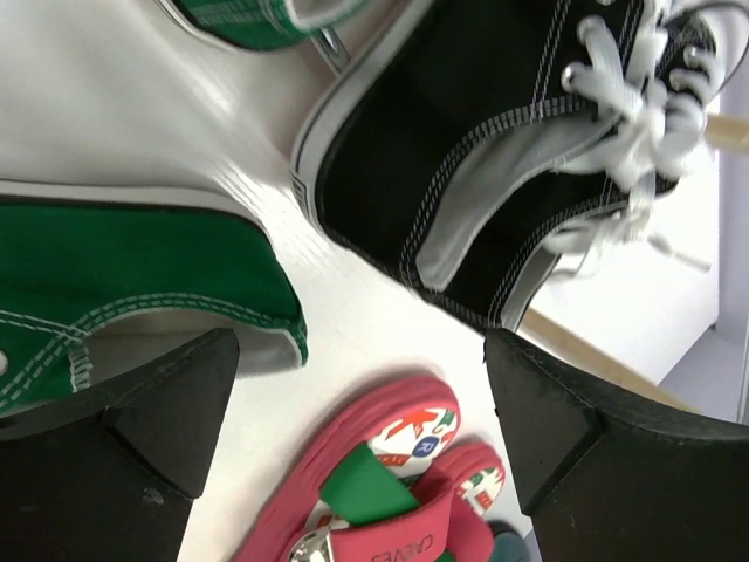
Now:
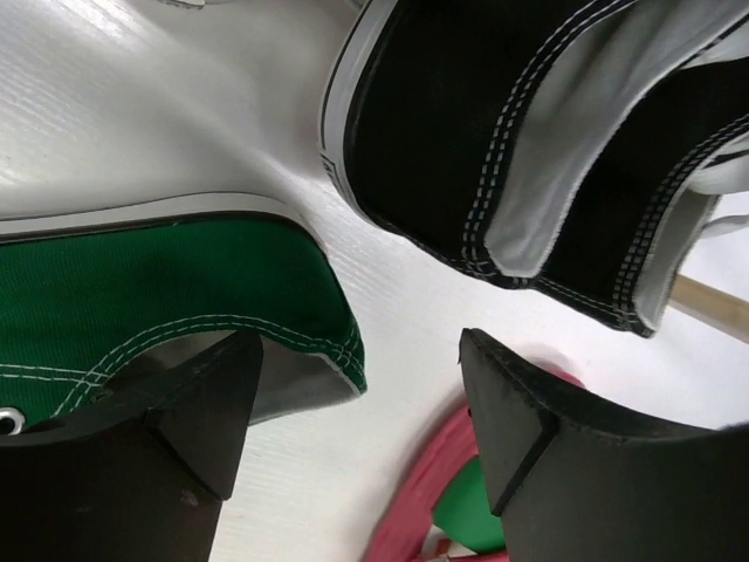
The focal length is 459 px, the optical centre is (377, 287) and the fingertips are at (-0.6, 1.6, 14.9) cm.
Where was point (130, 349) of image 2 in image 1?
[108, 313]
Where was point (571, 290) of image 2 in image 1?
[460, 305]
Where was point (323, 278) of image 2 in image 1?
[278, 270]
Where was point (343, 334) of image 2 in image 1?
[296, 320]
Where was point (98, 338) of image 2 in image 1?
[81, 299]
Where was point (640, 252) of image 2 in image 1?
[508, 285]
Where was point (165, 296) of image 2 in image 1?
[145, 272]
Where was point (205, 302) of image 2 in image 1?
[179, 282]
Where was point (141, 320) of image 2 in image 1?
[120, 288]
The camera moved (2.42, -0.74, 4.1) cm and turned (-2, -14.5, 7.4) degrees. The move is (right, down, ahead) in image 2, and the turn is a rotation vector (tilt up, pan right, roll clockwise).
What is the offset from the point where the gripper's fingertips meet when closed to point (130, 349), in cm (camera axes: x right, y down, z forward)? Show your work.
Match in image 1: (108, 313)
Lens distortion: small
Corrected for the turn = (108, 313) rotated by (2, 14.5, -7.4) degrees = (250, 319)
Parallax in x = 250 - 130 = 120 px
Pixels from centre = 250 - 377 = -127 px
Depth = (focal length * move right - pixels from centre * move ahead) / parallax = (459 * 2.42 - (-127) * 4.1) / 120 = (1110.78 - (-520.7)) / 120 = 1631.48 / 120 = 13.6 cm
Right of the camera = (x - centre x) * depth / focal length = (130 - 377) * 13.6 / 459 = -7.3 cm
Down from the camera = (y - centre y) * depth / focal length = (349 - 287) * 13.6 / 459 = 1.8 cm
From the fingertips = (right, down, depth) - fingertips = (-7.3, 1.8, 13.6) - (-0.6, 1.6, 14.9) = (-6.7, 0.2, -1.3) cm
Is that point where the fingertips would close? no
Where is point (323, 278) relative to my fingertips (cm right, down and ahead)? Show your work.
Match in image 1: (278, 270)
Lens distortion: small
Corrected for the turn = (278, 270) rotated by (2, 14.5, -7.4) degrees = (393, 260)
Parallax in x = 393 - 323 = 70 px
Pixels from centre = 393 - 377 = 16 px
Depth = (focal length * move right - pixels from centre * move ahead) / parallax = (459 * 2.42 - 16 * 4.1) / 70 = (1110.78 - 65.6) / 70 = 1045.18 / 70 = 14.9 cm
Right of the camera = (x - centre x) * depth / focal length = (323 - 377) * 14.9 / 459 = -1.8 cm
Down from the camera = (y - centre y) * depth / focal length = (278 - 287) * 14.9 / 459 = -0.3 cm
From the fingertips = (right, down, depth) - fingertips = (-1.8, -0.3, 14.9) - (-0.6, 1.6, 14.9) = (-1.2, -1.9, 0.0) cm
Is that point where the fingertips would close? maybe
